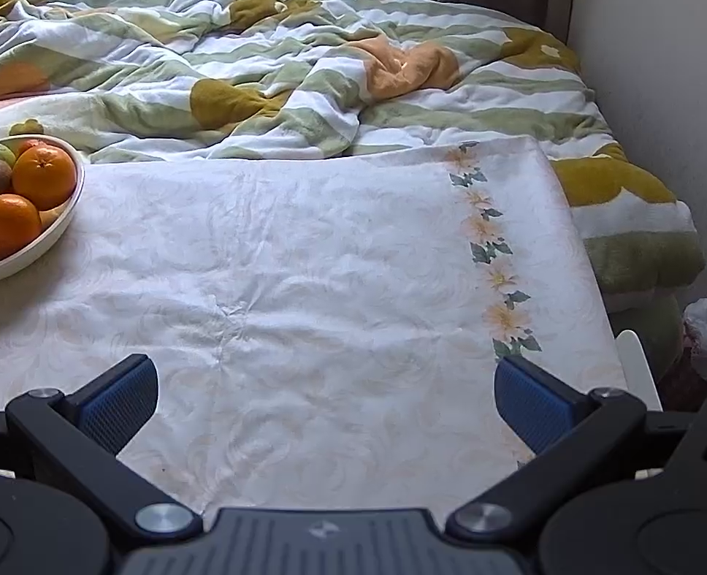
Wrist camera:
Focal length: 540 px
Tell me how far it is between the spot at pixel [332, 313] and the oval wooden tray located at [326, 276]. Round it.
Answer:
I can't spot any oval wooden tray.
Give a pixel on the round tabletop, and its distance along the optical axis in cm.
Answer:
I can't answer that: there isn't a round tabletop in the photo.
